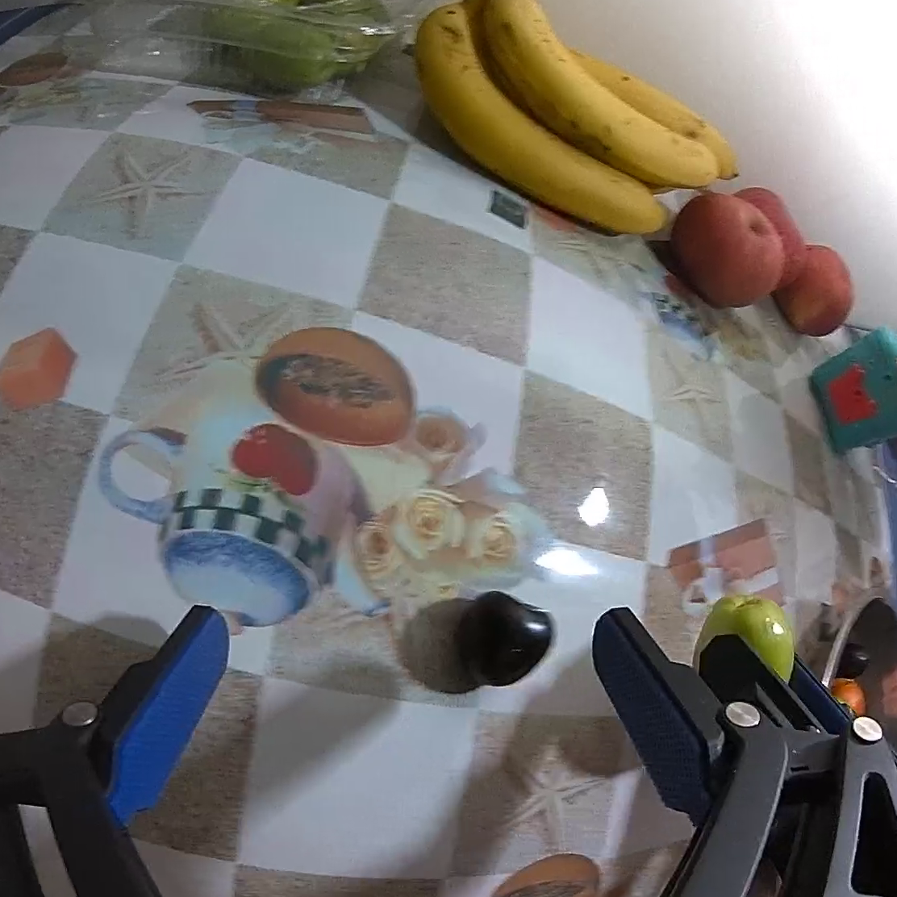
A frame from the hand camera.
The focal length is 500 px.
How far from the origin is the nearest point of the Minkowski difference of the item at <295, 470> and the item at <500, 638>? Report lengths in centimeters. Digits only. 5.8
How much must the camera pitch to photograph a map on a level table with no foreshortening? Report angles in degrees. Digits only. 30
